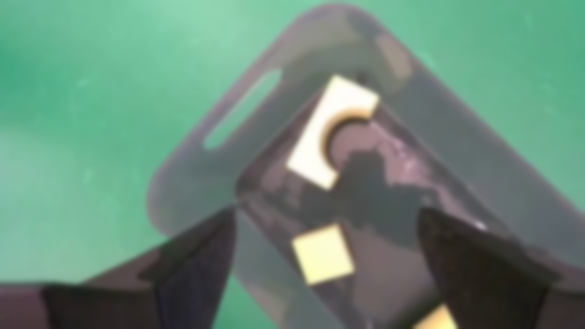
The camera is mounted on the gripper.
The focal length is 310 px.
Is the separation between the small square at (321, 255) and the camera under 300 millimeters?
Yes.
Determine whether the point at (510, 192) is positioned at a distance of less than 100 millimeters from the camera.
No.
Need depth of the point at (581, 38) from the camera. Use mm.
~174 millimeters.
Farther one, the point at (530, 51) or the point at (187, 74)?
The point at (187, 74).
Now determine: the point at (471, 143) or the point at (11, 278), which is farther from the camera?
The point at (11, 278).
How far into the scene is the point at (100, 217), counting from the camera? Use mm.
~244 millimeters.
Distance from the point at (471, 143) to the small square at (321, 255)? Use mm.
~115 millimeters.
